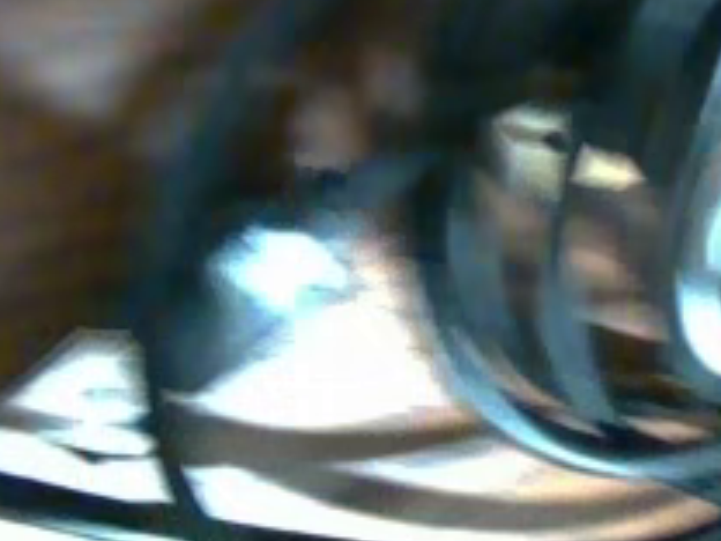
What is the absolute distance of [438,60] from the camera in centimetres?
11.6

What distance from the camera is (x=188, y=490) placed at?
123 mm

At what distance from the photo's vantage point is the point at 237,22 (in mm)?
109

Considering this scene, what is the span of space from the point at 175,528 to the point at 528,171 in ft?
0.171

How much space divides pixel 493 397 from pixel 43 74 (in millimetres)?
57

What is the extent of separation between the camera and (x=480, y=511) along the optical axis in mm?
145

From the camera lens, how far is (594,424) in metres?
0.134

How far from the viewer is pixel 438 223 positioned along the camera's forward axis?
0.118 m

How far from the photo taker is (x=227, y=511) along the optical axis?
0.129 meters

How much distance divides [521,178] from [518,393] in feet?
0.085

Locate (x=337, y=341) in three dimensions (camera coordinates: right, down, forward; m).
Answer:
(-0.002, 0.008, 0.126)

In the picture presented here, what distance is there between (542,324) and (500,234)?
0.012 m

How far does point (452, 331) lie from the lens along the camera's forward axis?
0.402 feet

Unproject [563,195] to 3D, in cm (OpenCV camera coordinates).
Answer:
(2.2, -0.8, 11.8)

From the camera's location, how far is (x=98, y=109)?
4.22 inches

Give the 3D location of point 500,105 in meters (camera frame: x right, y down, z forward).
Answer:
(0.015, -0.017, 0.116)

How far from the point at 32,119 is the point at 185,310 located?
0.071 feet

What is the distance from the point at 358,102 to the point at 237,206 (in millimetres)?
16
